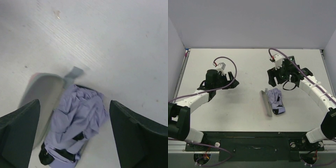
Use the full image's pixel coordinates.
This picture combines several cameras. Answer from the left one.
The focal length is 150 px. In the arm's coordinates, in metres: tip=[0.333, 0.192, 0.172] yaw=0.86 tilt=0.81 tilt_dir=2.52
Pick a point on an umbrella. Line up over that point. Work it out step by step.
Umbrella: pixel (78, 117)
Spot straight below the gripper: (82, 88)
Error right in the image ≈ -0.004 m
Error up in the image ≈ -0.047 m
Image right, in the arm's axes = (cos(yaw), sin(yaw)) = (cos(0.86), sin(0.86)) = (0.652, 0.758)
Image up, in the arm's axes = (-sin(yaw), cos(yaw)) = (-0.758, 0.652)
Move = error right × image right + error up × image up = -0.004 × (0.652, 0.758) + (-0.047) × (-0.758, 0.652) = (0.033, -0.034) m
Goal = tip + move = (0.333, 0.192) + (0.033, -0.034) = (0.366, 0.158) m
Distance to move = √(0.033² + (-0.034)²) = 0.047 m
Lined up before moving (within 0.02 m)? 0.047 ≥ 0.02, so no
